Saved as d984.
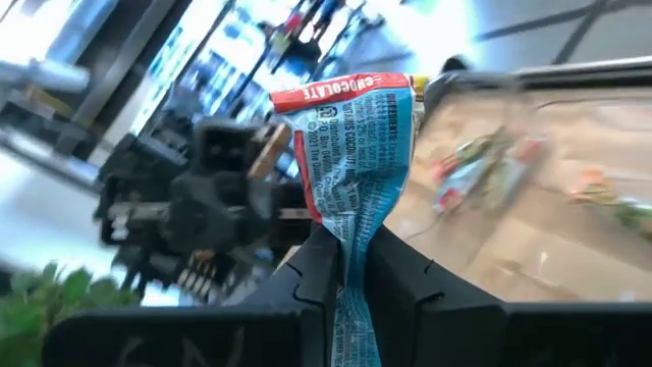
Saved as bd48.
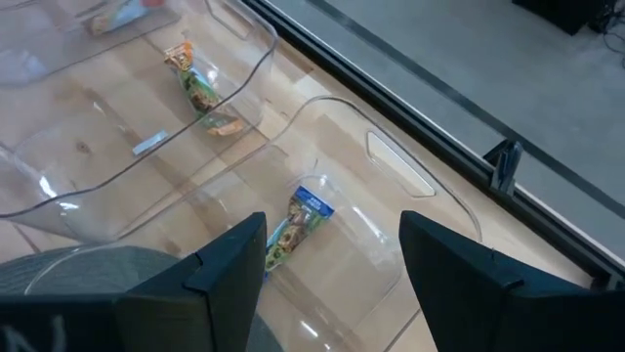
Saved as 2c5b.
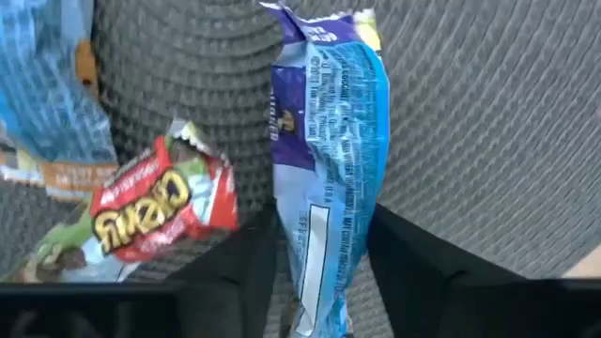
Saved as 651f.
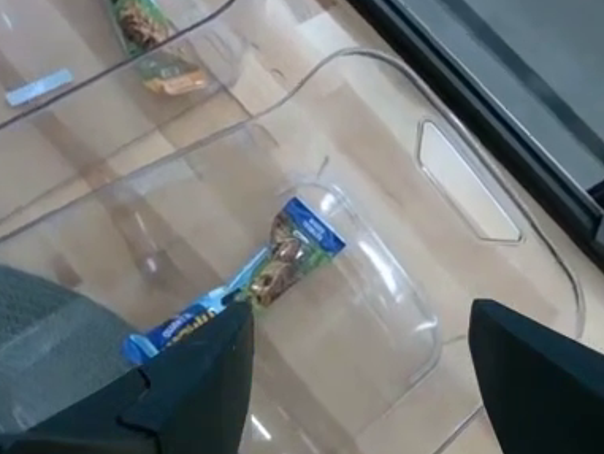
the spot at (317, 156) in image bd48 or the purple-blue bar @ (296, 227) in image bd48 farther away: the spot at (317, 156) in image bd48
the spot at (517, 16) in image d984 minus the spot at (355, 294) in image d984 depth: 204 centimeters
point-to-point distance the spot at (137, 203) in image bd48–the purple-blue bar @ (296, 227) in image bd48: 16 centimeters
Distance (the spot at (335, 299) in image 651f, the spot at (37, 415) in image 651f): 17 centimeters
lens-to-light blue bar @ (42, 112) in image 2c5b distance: 8 centimeters
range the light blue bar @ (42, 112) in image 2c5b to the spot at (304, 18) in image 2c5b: 8 centimeters
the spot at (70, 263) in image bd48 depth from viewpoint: 28 centimeters
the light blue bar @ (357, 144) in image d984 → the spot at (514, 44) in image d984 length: 239 centimeters
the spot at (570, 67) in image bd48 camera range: 191 centimeters
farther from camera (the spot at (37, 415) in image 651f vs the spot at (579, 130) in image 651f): the spot at (579, 130) in image 651f
